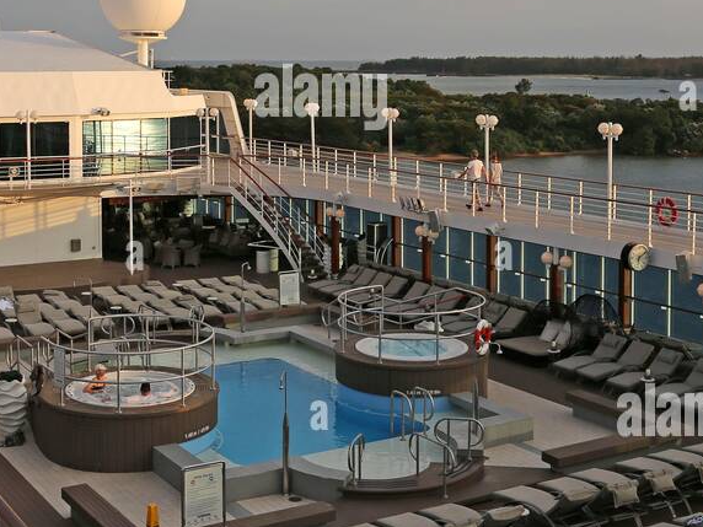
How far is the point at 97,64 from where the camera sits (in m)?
24.4

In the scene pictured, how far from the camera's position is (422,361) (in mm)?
14393

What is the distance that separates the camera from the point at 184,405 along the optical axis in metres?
12.3

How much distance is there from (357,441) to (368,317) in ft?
21.9

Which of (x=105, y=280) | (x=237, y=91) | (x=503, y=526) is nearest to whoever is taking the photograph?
(x=503, y=526)

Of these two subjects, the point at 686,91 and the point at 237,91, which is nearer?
the point at 686,91

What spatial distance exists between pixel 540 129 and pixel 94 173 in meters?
42.9

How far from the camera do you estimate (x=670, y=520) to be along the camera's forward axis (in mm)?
10609

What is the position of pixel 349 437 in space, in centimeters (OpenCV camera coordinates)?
(-3, 207, 1359)

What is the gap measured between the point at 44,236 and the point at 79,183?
144cm

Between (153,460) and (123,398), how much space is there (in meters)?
0.82

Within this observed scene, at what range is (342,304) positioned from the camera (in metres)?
15.3

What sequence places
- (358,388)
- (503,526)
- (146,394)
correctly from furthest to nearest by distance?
(358,388) → (146,394) → (503,526)

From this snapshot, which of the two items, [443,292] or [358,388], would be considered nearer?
[358,388]

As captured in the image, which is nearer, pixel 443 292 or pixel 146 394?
pixel 146 394

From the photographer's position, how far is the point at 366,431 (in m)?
13.9

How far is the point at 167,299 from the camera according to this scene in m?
18.6

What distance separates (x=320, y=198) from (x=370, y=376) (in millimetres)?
8325

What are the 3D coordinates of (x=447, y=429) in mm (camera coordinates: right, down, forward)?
(1019, 1744, 12059)

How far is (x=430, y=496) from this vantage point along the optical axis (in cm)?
1114

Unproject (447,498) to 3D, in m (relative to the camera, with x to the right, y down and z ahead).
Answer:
(0.94, 2.27, 11.14)

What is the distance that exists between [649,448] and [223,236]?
46.2 feet

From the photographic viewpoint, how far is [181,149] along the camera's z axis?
25.0 meters
